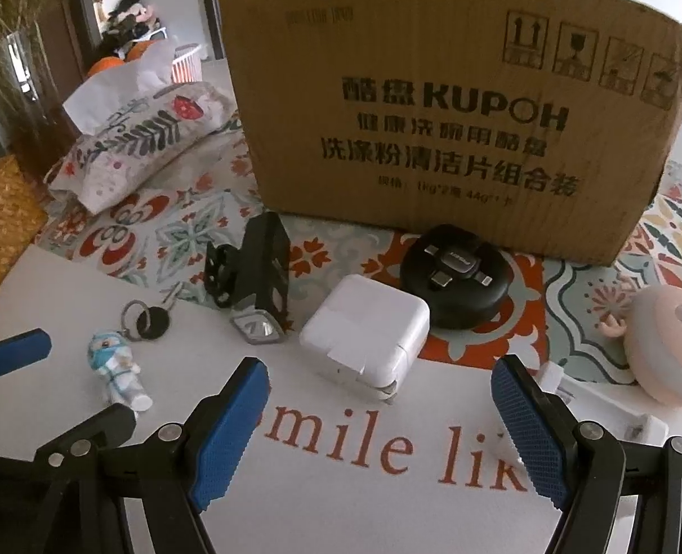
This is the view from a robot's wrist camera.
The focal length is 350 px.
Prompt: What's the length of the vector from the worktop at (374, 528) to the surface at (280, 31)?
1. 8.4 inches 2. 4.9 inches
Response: 1

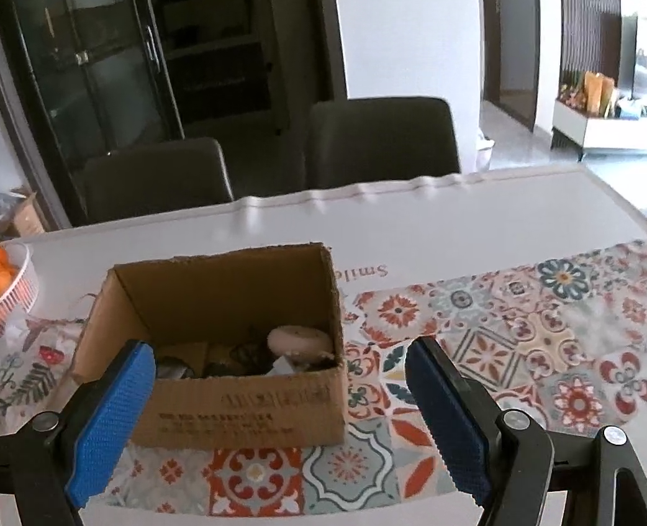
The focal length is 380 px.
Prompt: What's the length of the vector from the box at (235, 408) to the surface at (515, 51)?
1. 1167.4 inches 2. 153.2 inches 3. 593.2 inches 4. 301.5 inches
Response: 2

